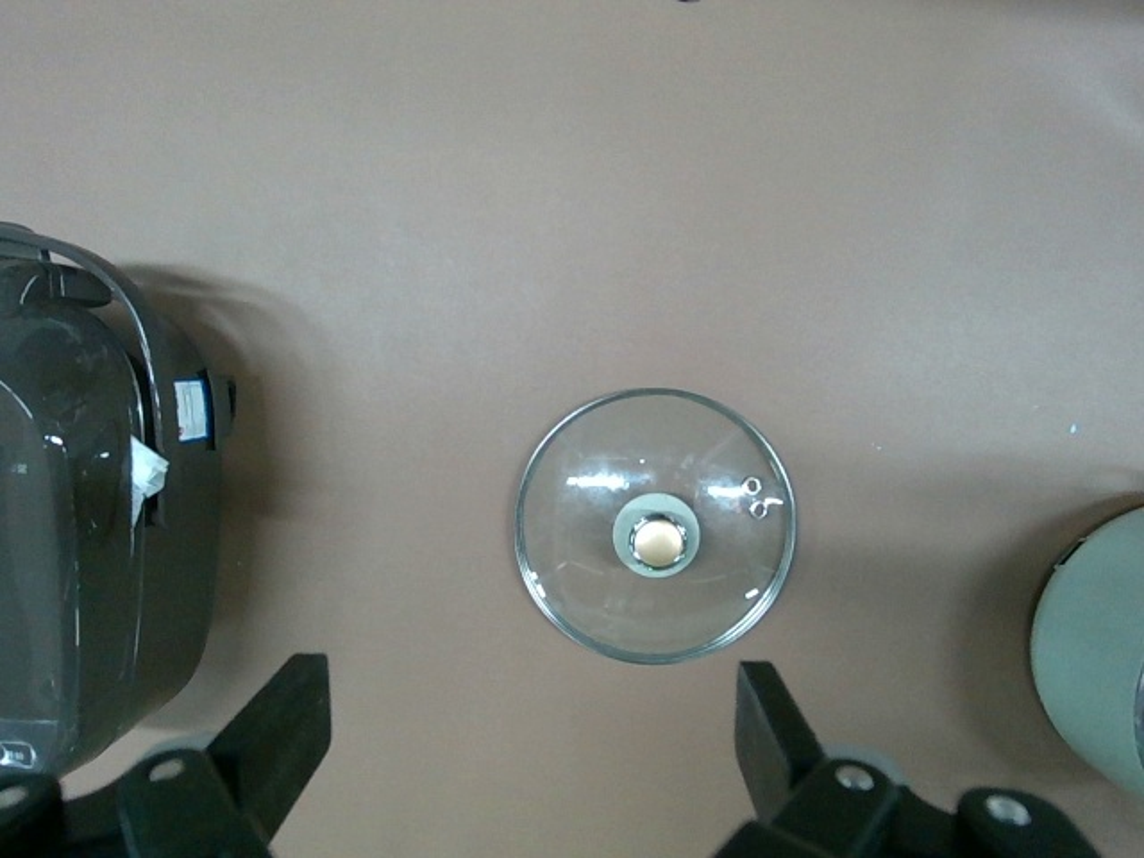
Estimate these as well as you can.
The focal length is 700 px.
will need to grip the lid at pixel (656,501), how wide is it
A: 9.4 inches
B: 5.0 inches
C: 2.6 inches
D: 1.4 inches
A
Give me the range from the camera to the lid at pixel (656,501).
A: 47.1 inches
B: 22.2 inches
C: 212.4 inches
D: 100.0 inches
B
